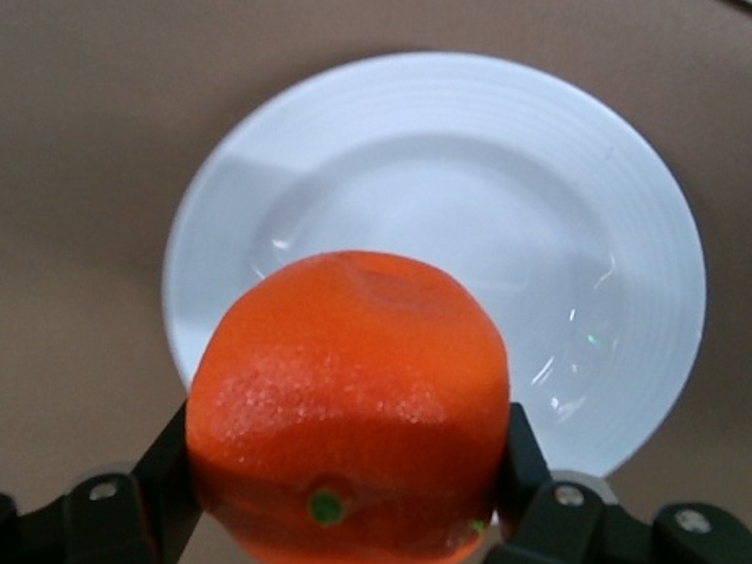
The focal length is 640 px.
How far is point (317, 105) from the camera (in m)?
0.232
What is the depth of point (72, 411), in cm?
31.6
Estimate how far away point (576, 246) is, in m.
0.256
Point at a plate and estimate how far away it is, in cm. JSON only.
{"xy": [474, 165], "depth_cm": 24.8}
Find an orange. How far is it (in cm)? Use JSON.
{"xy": [347, 407], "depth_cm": 11.8}
